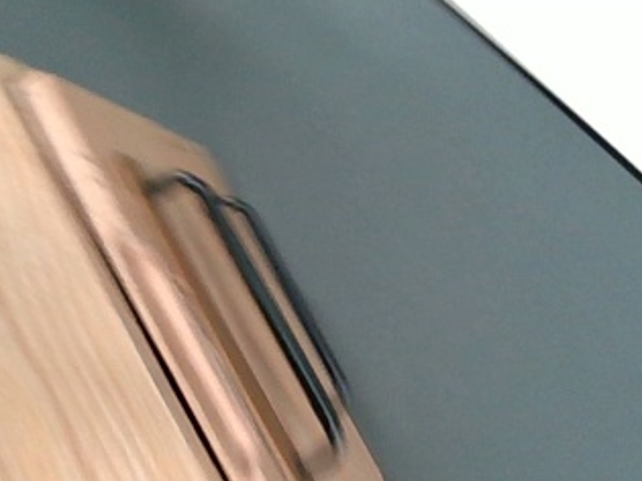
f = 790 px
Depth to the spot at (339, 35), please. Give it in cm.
65.7
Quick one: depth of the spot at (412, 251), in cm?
64.8
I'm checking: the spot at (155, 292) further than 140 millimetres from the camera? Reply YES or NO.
YES
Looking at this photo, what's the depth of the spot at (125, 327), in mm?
309
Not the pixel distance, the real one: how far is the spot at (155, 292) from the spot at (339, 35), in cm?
39.5
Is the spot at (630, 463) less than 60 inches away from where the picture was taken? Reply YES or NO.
YES
